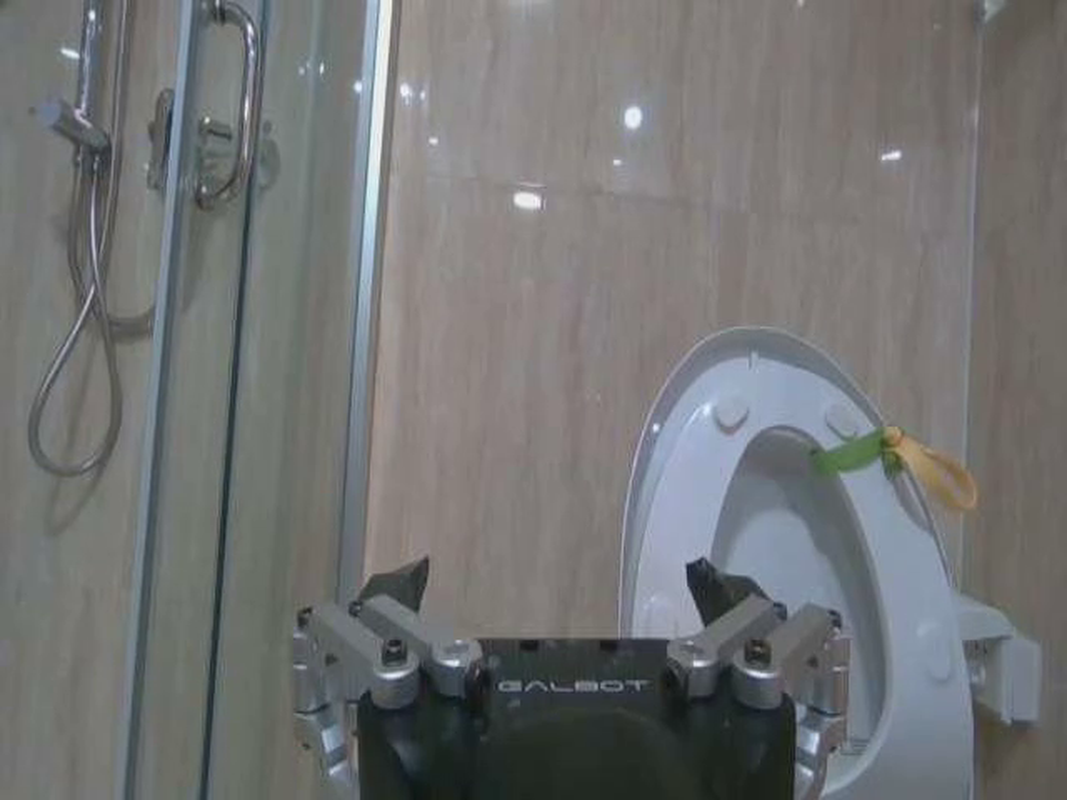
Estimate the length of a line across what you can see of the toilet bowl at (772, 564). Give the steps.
Physical size ~ 36.1 cm
Edge pixels: (622, 564), (944, 564)
Apparent size = 944 - 622 = 322 px
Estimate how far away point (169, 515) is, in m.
0.529
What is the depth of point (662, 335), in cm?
95.8
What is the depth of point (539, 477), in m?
0.948
